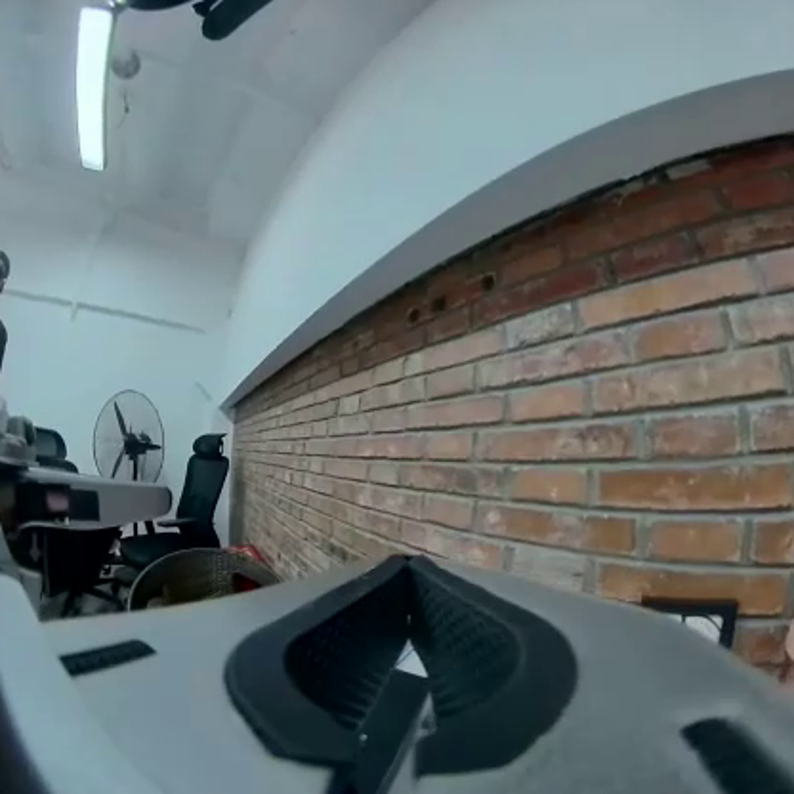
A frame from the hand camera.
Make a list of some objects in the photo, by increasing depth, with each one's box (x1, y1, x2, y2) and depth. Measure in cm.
- woven basket: [128, 548, 281, 611]; 77.3 cm
- black office chair: [120, 433, 229, 571]; 135.6 cm

